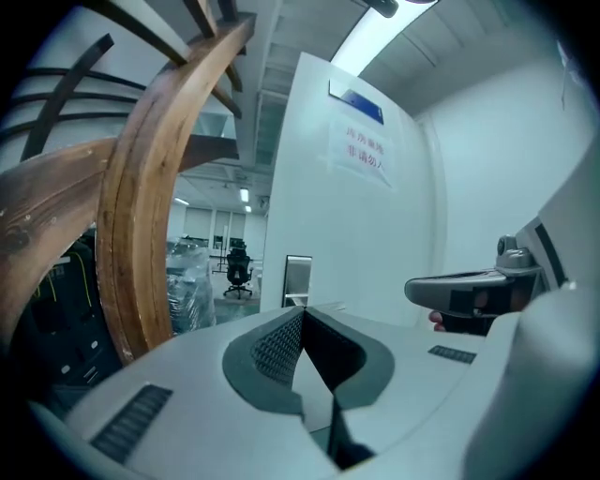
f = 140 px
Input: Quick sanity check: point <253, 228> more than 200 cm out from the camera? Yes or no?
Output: yes
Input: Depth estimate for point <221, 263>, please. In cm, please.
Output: 364.5
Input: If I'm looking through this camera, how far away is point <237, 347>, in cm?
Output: 5.3
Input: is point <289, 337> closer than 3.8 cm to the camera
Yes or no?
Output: no
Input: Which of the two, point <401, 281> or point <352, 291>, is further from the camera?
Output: point <401, 281>
